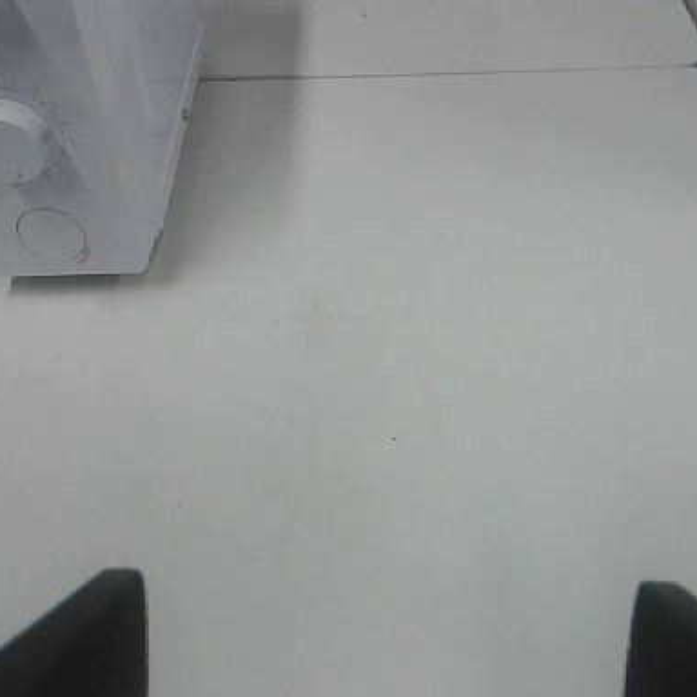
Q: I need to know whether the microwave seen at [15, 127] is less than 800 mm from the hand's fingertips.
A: Yes.
